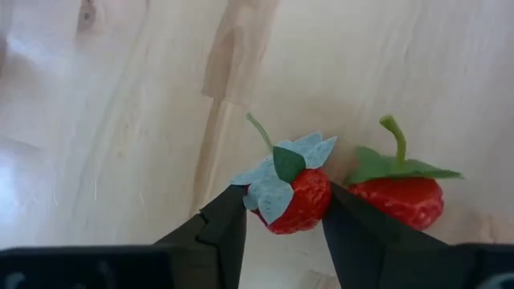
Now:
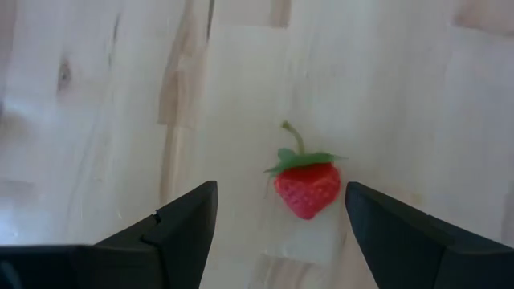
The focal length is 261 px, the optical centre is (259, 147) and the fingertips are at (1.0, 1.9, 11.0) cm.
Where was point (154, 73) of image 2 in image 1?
[204, 27]
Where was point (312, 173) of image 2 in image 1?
[411, 190]
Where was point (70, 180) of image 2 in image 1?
[83, 146]
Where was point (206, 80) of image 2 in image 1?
[271, 45]
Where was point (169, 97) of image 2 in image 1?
[220, 61]
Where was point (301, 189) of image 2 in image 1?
[400, 209]
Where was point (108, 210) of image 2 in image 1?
[129, 189]
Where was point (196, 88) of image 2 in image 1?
[257, 54]
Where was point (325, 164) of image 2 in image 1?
[428, 180]
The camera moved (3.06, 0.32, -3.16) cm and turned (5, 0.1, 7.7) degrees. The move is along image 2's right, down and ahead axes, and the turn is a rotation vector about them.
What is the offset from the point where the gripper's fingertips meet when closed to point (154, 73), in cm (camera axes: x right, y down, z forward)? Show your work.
In image 1: (204, 27)
Lens distortion: small
Without the rotation = (204, 27) rotated by (-5, -0.1, -7.7) degrees = (192, 62)
Shift in x = 192 - 154 = 38 px
Pixels from centre = 192 - 259 = -67 px
Depth = (focal length * move right - pixels from centre * move ahead) / shift = (261 * 3.06 - (-67) * (-3.16)) / 38 = (798.66 - 211.72) / 38 = 586.94 / 38 = 15.4 cm
Right of the camera = (x - centre x) * depth / focal length = (154 - 259) * 15.4 / 261 = -6.2 cm
Down from the camera = (y - centre y) * depth / focal length = (73 - 147) * 15.4 / 261 = -4.4 cm
From the fingertips = (right, down, depth) - fingertips = (-6.2, -4.4, 15.4) - (1.0, 1.9, 11.0) = (-7.2, -6.3, 4.4) cm
Between the fingers? no
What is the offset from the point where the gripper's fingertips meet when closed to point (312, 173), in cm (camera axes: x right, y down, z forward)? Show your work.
In image 1: (411, 190)
Lens distortion: small
Without the rotation = (411, 190) rotated by (-5, -0.1, -7.7) degrees = (419, 192)
Shift in x = 419 - 312 = 107 px
Pixels from centre = 419 - 259 = 160 px
Depth = (focal length * move right - pixels from centre * move ahead) / shift = (261 * 3.06 - 160 * (-3.16)) / 107 = (798.66 - (-505.6)) / 107 = 1304.26 / 107 = 12.2 cm
Right of the camera = (x - centre x) * depth / focal length = (312 - 259) * 12.2 / 261 = 2.5 cm
Down from the camera = (y - centre y) * depth / focal length = (173 - 147) * 12.2 / 261 = 1.2 cm
From the fingertips = (right, down, depth) - fingertips = (2.5, 1.2, 12.2) - (1.0, 1.9, 11.0) = (1.5, -0.7, 1.2) cm
Between the fingers? maybe
